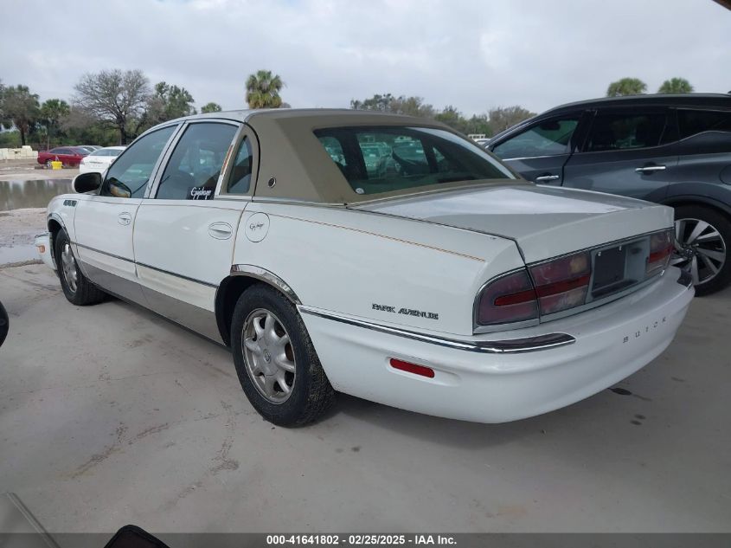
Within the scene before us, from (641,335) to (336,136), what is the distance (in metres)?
1.66

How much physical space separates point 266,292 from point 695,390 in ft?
7.72

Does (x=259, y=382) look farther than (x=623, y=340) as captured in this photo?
Yes

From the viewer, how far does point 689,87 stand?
4022 centimetres

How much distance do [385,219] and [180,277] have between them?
1452mm

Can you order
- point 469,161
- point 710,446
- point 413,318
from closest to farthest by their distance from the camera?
point 413,318 < point 710,446 < point 469,161

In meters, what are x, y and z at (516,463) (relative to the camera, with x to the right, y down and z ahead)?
(0.65, 0.82, 2.40)

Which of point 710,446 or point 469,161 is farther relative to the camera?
point 469,161

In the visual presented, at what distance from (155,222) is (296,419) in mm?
1484

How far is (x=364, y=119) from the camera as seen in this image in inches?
119

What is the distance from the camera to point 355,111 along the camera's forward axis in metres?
3.17

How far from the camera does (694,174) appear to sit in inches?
172

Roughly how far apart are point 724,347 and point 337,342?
274 centimetres

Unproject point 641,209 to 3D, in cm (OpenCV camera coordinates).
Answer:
(120, -28, 241)

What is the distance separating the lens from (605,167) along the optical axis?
4766 millimetres

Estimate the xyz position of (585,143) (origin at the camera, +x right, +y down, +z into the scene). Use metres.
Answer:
(1.95, -1.16, 4.95)

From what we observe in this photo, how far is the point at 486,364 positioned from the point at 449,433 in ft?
2.85

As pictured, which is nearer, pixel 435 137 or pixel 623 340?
pixel 623 340

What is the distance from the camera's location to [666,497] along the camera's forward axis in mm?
2156

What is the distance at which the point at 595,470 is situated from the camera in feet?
7.64

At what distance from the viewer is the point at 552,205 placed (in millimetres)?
2402

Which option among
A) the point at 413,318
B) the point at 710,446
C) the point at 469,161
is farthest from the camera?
the point at 469,161

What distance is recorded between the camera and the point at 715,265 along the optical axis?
446 centimetres
